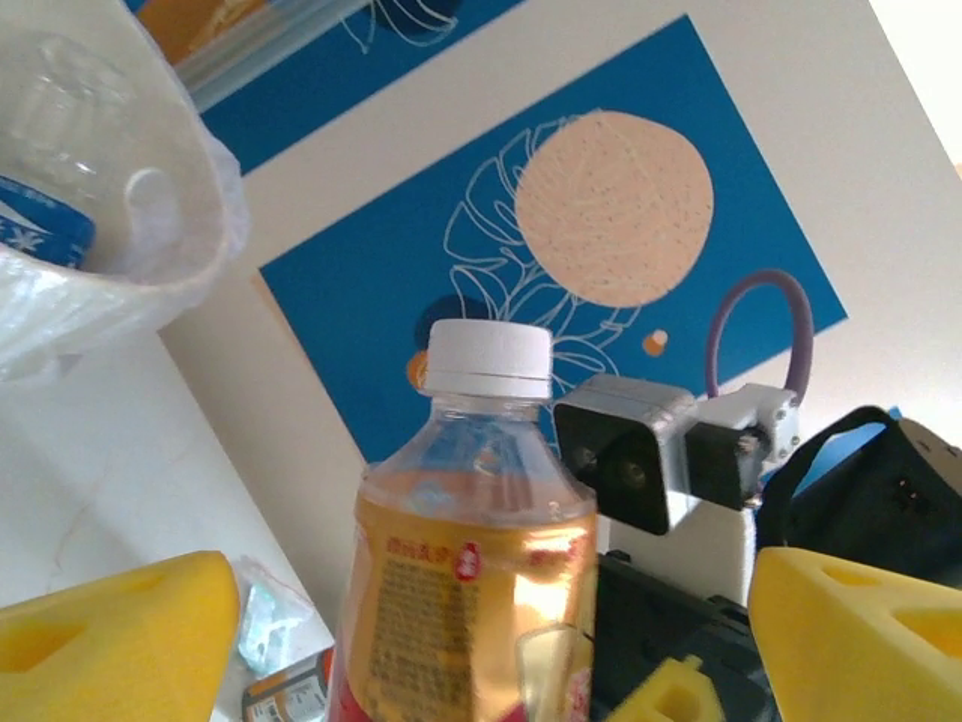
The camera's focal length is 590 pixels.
Operator: Rejecting the object shown higher in the frame, which of the bottle near (469, 612) or the white cap near (475, 357) would be chosen?
Robot: the bottle
Operator: Scanning the photo from top to bottom, which of the bottle near (469, 612) or the white cap near (475, 357) would you reach last?
Robot: the bottle
